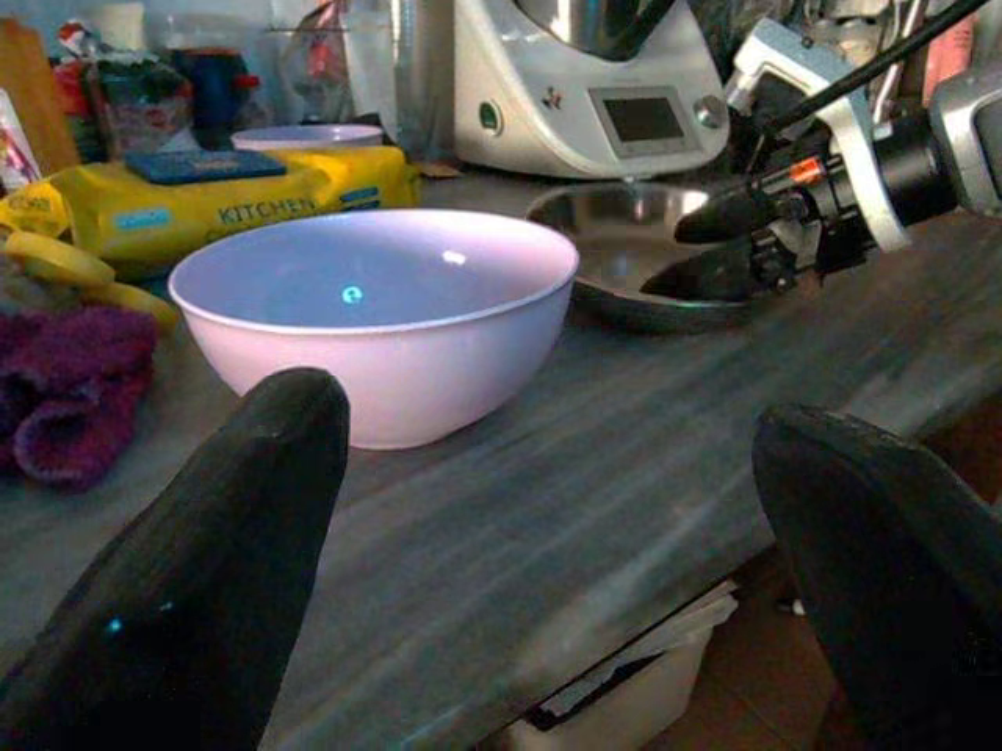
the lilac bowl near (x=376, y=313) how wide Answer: I'd put it at 12 cm.
